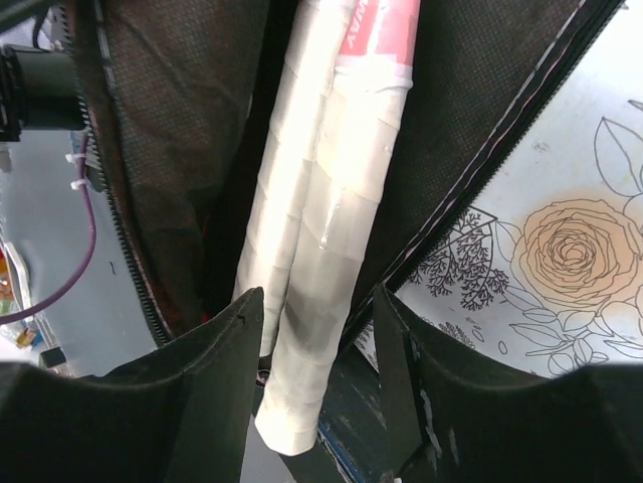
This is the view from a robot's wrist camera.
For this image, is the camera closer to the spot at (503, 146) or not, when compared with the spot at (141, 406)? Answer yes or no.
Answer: No.
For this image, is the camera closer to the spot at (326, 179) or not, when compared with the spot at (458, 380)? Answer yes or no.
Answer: No.
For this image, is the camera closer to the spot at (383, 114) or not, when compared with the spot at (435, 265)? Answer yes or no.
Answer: Yes.
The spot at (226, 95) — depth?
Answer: The camera is 0.126 metres from the spot at (226, 95).
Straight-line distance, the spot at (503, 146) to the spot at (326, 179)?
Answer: I'd say 0.068 metres.
